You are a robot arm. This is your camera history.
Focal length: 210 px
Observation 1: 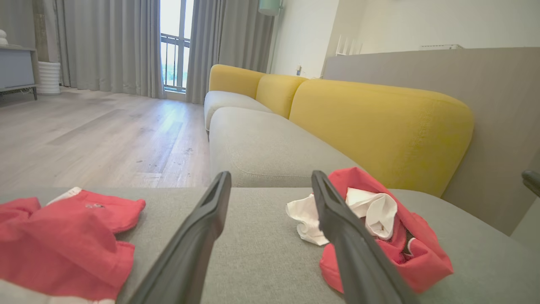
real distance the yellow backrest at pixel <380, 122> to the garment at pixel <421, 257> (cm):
71
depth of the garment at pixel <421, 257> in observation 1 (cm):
22
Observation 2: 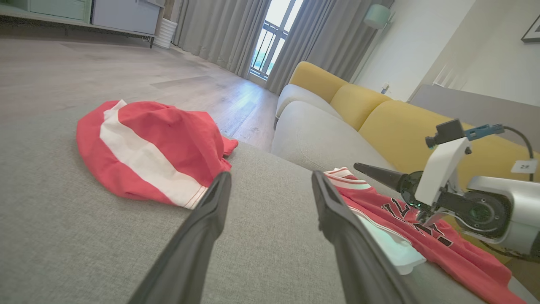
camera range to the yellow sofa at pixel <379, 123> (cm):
141
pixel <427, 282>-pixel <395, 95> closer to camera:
pixel <427, 282>
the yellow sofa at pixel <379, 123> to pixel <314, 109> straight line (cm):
47
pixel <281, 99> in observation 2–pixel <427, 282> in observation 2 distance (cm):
192
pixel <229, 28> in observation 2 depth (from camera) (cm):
324
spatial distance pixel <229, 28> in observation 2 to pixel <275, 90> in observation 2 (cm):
119
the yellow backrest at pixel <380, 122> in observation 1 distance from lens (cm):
83
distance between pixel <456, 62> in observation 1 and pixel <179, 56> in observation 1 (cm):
352
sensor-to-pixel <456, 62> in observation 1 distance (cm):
84
